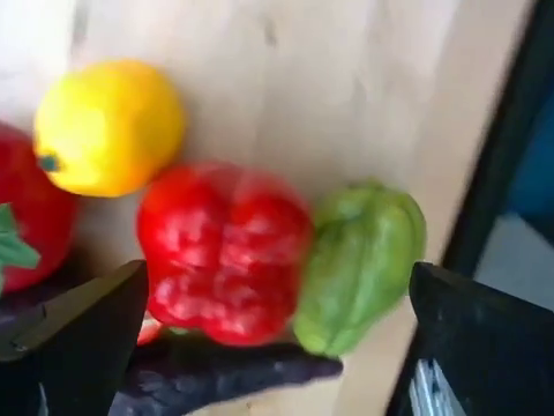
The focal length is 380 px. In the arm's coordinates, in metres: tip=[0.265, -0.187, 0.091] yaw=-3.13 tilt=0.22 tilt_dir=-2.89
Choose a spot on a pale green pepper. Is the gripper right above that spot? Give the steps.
Pale green pepper: pixel (360, 266)
Where the gripper would land: (241, 237)
Error right in the picture ~ 0.068 m
Error up in the picture ~ -0.032 m
Picture right, in the arm's axes = (cos(yaw), sin(yaw)) = (cos(-3.13), sin(-3.13)) = (-1.000, -0.012)
Picture up, in the arm's axes = (-sin(yaw), cos(yaw)) = (0.012, -1.000)
Move = error right * picture right + error up * picture up = 0.068 * (-1.000, -0.012) + (-0.032) * (0.012, -1.000) = (-0.068, 0.031) m
Target = tip + move = (0.265, -0.187) + (-0.068, 0.031) = (0.197, -0.156) m
Length of the move = sqrt((-0.068)**2 + 0.031**2) = 0.075 m
Lined up (within 0.02 m)? 0.075 >= 0.02, so no
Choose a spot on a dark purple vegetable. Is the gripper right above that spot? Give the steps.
Dark purple vegetable: pixel (230, 368)
Where the gripper would land: (241, 237)
Error right in the picture ~ 0.004 m
Error up in the picture ~ -0.096 m
Picture right, in the arm's axes = (cos(yaw), sin(yaw)) = (cos(-3.13), sin(-3.13)) = (-1.000, -0.012)
Picture up, in the arm's axes = (-sin(yaw), cos(yaw)) = (0.012, -1.000)
Move = error right * picture right + error up * picture up = 0.004 * (-1.000, -0.012) + (-0.096) * (0.012, -1.000) = (-0.005, 0.096) m
Target = tip + move = (0.265, -0.187) + (-0.005, 0.096) = (0.260, -0.091) m
Length of the move = sqrt((-0.005)**2 + 0.096**2) = 0.096 m
Lined up (within 0.02 m)? 0.096 >= 0.02, so no
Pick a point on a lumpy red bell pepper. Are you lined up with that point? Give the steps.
Lumpy red bell pepper: pixel (222, 268)
Where the gripper would land: (241, 237)
Error right in the picture ~ -0.007 m
Error up in the picture ~ -0.013 m
Picture right, in the arm's axes = (cos(yaw), sin(yaw)) = (cos(-3.13), sin(-3.13)) = (-1.000, -0.012)
Picture up, in the arm's axes = (-sin(yaw), cos(yaw)) = (0.012, -1.000)
Move = error right * picture right + error up * picture up = -0.007 * (-1.000, -0.012) + (-0.013) * (0.012, -1.000) = (0.007, 0.013) m
Target = tip + move = (0.265, -0.187) + (0.007, 0.013) = (0.272, -0.174) m
Length of the move = sqrt(0.007**2 + 0.013**2) = 0.015 m
Lined up (within 0.02 m)? 0.015 < 0.02, so yes
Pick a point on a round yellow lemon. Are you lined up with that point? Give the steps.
Round yellow lemon: pixel (107, 125)
Where the gripper would land: (241, 237)
Error right in the picture ~ -0.047 m
Error up in the picture ~ 0.042 m
Picture right, in the arm's axes = (cos(yaw), sin(yaw)) = (cos(-3.13), sin(-3.13)) = (-1.000, -0.012)
Picture up, in the arm's axes = (-sin(yaw), cos(yaw)) = (0.012, -1.000)
Move = error right * picture right + error up * picture up = -0.047 * (-1.000, -0.012) + 0.042 * (0.012, -1.000) = (0.048, -0.041) m
Target = tip + move = (0.265, -0.187) + (0.048, -0.041) = (0.313, -0.228) m
Length of the move = sqrt(0.048**2 + (-0.041)**2) = 0.063 m
Lined up (within 0.02 m)? 0.063 >= 0.02, so no
